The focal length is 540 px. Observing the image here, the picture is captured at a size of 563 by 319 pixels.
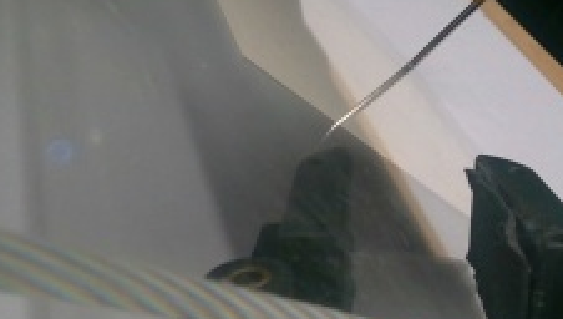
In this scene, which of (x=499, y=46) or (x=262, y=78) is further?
(x=499, y=46)

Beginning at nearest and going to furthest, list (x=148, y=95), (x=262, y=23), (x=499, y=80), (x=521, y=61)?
(x=148, y=95)
(x=262, y=23)
(x=499, y=80)
(x=521, y=61)

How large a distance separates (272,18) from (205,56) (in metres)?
0.078

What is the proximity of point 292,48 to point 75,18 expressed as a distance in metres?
0.123

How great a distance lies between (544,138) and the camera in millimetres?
372

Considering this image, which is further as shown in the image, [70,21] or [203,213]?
[70,21]

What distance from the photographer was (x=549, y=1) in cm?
160.5

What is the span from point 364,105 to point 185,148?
123mm

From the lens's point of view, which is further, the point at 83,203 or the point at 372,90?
the point at 372,90

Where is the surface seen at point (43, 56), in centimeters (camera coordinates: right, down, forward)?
(-10.7, -4.7, 26.5)

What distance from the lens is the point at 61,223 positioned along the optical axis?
202mm

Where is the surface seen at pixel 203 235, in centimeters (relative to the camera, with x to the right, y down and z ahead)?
(-3.0, 3.0, 21.7)

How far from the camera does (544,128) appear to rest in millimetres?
383

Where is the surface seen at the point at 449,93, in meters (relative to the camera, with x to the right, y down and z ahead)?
(0.120, -0.047, 0.375)

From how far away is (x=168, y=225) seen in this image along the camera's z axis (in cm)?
21.4

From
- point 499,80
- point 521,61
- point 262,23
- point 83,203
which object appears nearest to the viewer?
point 83,203

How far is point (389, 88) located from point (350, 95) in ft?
0.124

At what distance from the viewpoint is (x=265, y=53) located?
33.3cm

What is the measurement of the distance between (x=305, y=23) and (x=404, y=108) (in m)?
0.095

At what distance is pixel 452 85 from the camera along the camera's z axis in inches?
15.15

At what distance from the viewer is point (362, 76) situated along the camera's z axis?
0.352 meters

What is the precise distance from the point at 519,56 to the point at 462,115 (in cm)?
16.1

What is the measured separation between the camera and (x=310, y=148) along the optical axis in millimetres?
280
